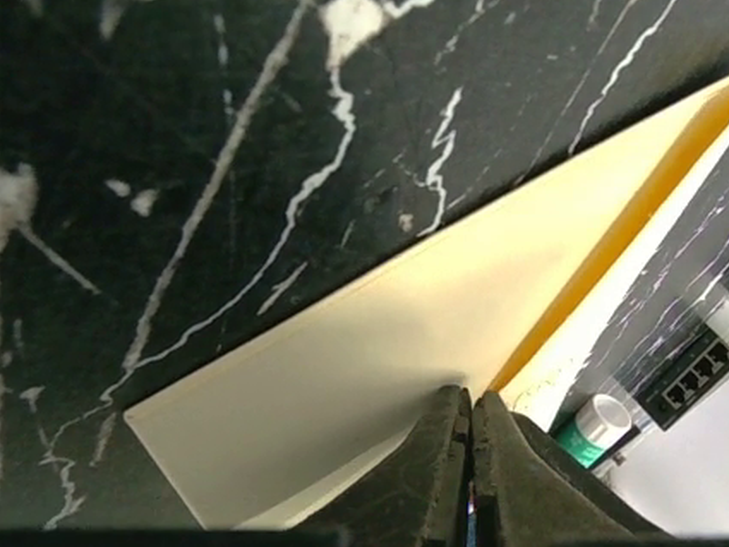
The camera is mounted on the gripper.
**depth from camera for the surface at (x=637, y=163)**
113 mm

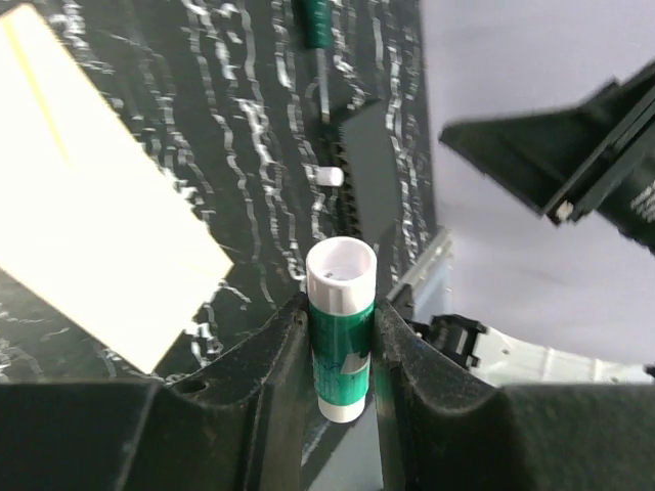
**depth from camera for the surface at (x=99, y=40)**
278 mm

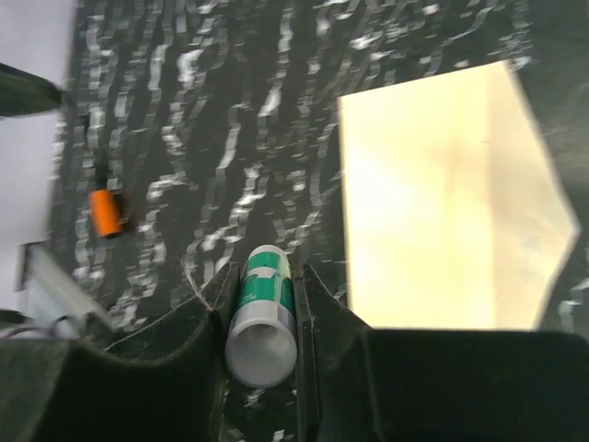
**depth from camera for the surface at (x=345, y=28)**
332 mm

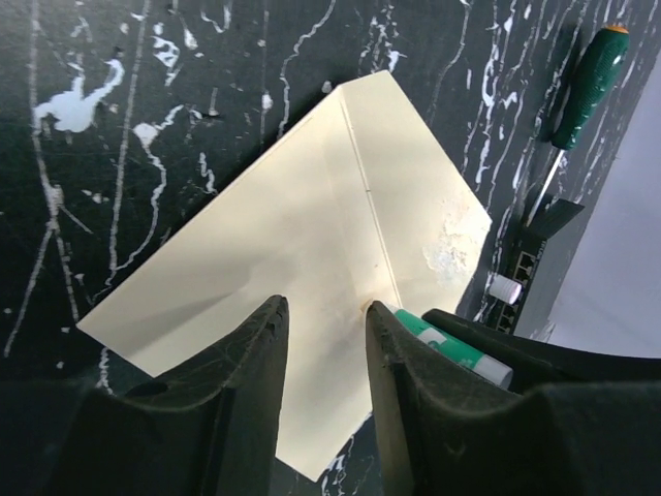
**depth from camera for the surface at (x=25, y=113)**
94 mm

